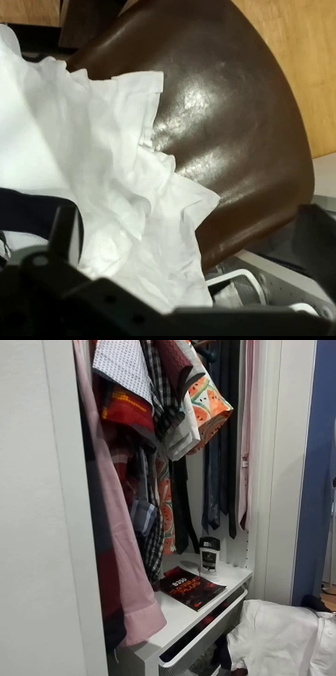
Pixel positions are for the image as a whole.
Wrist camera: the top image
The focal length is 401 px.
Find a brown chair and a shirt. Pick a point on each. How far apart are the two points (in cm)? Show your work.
Brown chair: pixel (233, 102), depth ≈ 80.8 cm
Shirt: pixel (19, 136), depth ≈ 35.8 cm
Offset across the image ≈ 34.7 cm
Depth offset = 80.8 - 35.8 = 45.0 cm
Straight-line distance = sqrt(offset across the image^2 + depth offset^2) = sqrt(34.7^2 + 45.0^2) = 56.8 cm
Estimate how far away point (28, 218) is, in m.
0.338
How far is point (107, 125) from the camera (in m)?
0.722
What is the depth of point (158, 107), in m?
0.792
